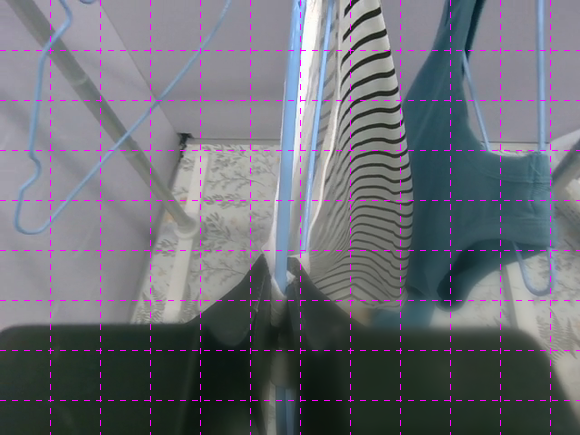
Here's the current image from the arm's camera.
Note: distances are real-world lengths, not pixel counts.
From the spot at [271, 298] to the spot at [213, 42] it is 0.63 m.
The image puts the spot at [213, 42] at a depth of 0.63 m.
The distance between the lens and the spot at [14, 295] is 0.45 m.
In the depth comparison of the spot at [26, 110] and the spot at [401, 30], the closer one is the spot at [26, 110].
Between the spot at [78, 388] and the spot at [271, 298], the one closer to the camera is the spot at [78, 388].
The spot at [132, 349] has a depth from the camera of 0.03 m.
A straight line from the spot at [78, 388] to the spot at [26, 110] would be 0.55 m long.
